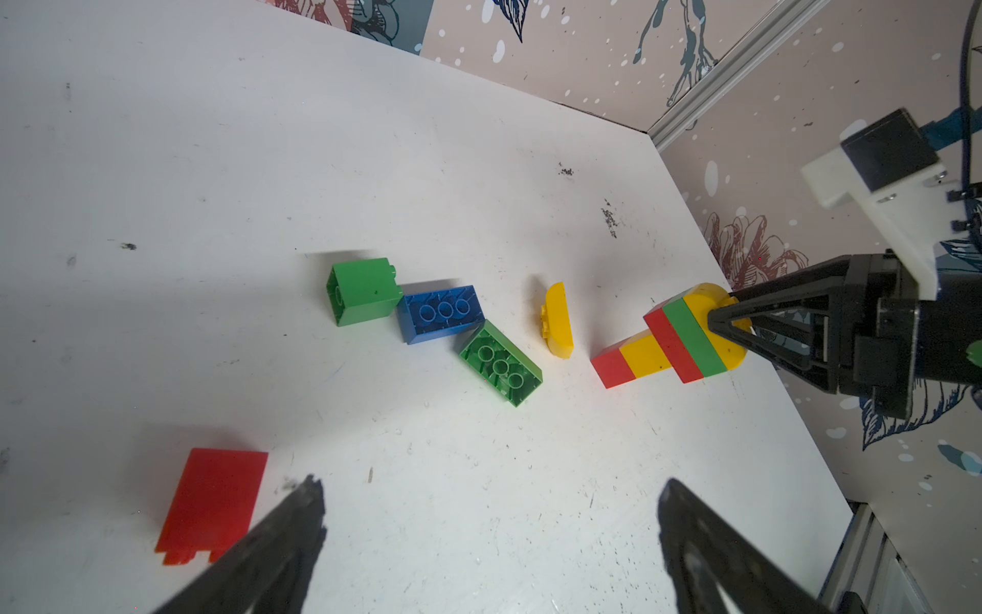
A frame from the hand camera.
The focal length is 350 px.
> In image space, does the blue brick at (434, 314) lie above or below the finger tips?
above
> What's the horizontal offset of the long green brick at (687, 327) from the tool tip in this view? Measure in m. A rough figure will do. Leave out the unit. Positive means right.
+0.16
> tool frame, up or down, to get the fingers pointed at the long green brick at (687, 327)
down
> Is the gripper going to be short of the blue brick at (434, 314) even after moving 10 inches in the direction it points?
no
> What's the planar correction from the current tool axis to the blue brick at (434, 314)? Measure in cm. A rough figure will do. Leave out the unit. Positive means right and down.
(-4, +4)
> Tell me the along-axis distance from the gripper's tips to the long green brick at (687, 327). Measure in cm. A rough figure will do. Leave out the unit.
18
